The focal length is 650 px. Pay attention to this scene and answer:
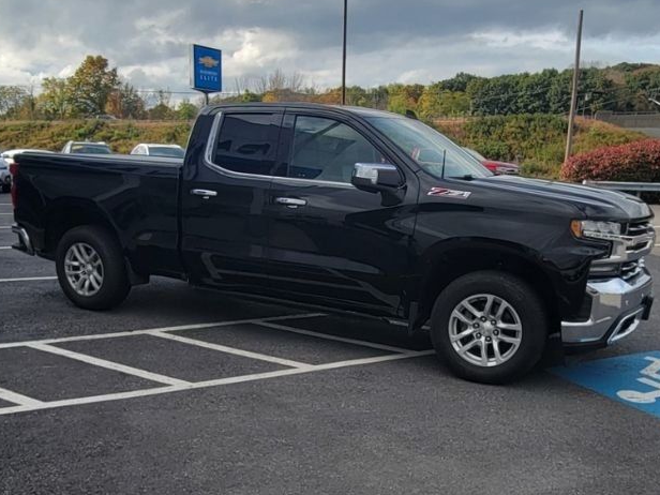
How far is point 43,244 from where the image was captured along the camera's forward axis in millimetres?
6538

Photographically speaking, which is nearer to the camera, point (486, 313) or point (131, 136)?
point (486, 313)

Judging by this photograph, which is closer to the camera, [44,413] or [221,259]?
[44,413]

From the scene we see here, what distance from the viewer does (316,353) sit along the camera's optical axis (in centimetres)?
526

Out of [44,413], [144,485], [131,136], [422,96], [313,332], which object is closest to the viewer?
[144,485]

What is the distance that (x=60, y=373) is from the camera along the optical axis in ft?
15.2

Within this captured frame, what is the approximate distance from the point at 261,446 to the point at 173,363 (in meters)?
1.56

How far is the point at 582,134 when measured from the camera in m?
50.9

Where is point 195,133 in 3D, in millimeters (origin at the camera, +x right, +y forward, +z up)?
(-1165, 5666, 989)

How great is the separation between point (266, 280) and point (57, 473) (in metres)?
2.41

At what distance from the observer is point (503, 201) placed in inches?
176

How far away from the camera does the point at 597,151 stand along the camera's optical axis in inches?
883

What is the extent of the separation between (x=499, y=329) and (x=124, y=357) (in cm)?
280

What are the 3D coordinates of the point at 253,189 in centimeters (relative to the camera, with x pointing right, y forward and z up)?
(-62, 527, 47)

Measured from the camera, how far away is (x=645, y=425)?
157 inches

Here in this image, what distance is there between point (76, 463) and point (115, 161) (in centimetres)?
334

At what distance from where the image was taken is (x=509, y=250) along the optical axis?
4.42 metres

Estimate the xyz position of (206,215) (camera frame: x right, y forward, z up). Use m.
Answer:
(-1.04, 5.49, 0.27)

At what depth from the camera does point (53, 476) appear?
319 cm

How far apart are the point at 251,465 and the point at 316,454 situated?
1.18 feet

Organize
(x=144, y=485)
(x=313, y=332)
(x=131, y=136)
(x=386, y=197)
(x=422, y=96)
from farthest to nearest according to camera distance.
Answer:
(x=422, y=96)
(x=131, y=136)
(x=313, y=332)
(x=386, y=197)
(x=144, y=485)

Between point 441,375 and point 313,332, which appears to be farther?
point 313,332

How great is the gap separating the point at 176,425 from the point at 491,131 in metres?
52.7
